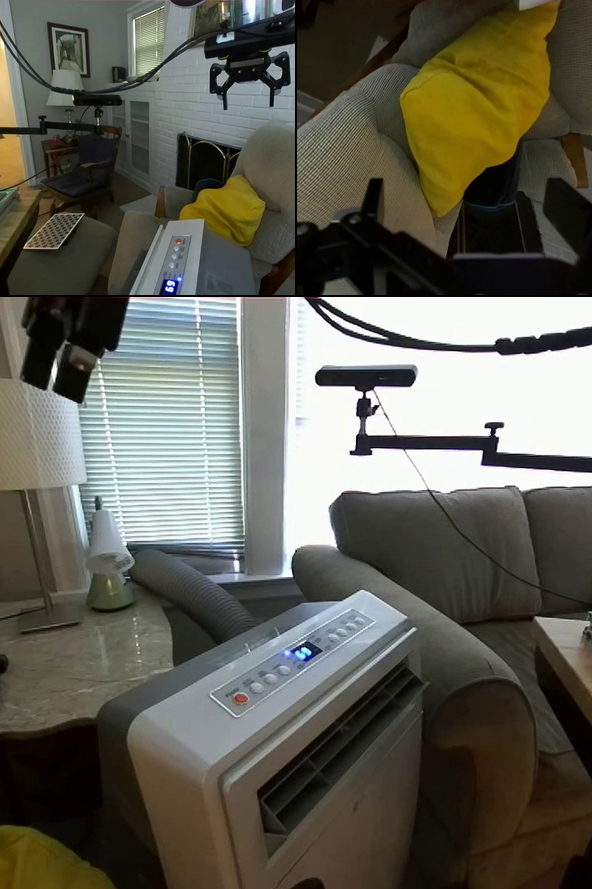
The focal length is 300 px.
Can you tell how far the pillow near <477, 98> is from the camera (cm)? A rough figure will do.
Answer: 50
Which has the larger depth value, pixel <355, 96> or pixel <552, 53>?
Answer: pixel <552, 53>
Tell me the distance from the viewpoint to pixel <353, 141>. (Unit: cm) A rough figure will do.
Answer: 49
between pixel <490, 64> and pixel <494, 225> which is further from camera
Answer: pixel <494, 225>
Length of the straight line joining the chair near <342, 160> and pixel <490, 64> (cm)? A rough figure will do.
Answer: 29
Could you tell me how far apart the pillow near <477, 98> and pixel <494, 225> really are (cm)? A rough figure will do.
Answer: 103
